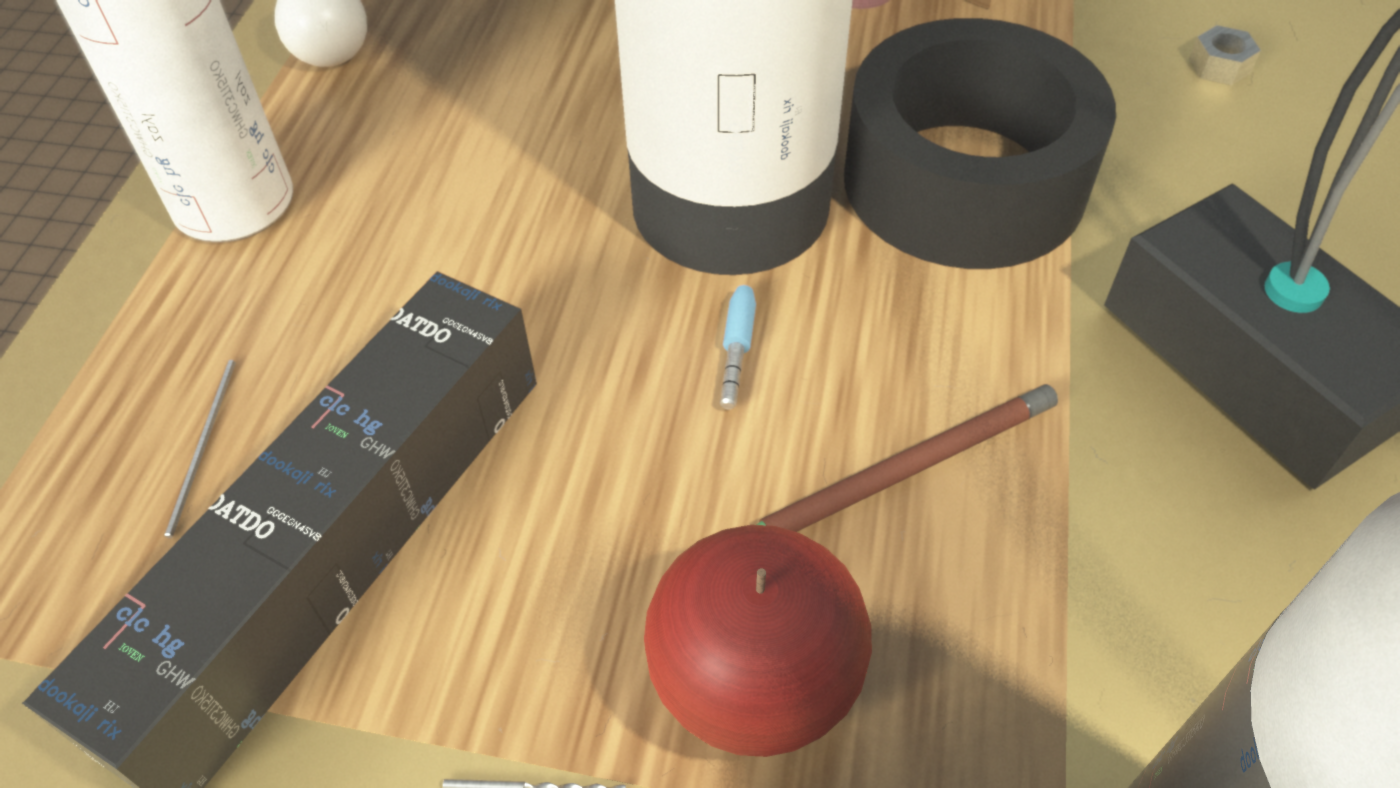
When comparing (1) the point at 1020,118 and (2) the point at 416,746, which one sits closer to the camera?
(2) the point at 416,746

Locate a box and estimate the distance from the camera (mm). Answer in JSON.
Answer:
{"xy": [291, 544], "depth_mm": 355}

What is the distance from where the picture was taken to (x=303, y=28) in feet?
1.771

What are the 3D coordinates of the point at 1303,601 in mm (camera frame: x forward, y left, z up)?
(203, -107, -37)

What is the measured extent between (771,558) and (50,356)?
31.8cm

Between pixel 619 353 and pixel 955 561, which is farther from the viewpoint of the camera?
pixel 619 353

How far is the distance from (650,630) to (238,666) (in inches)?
4.95

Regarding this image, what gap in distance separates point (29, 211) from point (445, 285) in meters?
1.365

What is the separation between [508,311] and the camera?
0.411 m

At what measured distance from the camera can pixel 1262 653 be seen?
21.5 cm

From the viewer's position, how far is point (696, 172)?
1.443ft

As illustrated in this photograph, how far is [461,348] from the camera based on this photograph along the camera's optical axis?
1.315 ft

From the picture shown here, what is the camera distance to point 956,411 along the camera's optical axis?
43.9 cm

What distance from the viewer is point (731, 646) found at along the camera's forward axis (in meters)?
0.318

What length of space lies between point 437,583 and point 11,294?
1.294m

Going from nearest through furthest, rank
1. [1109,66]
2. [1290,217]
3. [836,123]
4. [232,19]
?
[836,123] → [1290,217] → [1109,66] → [232,19]

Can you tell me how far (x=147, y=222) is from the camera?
507mm

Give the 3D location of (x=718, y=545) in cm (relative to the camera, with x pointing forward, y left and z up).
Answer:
(33.9, -0.5, -4.5)
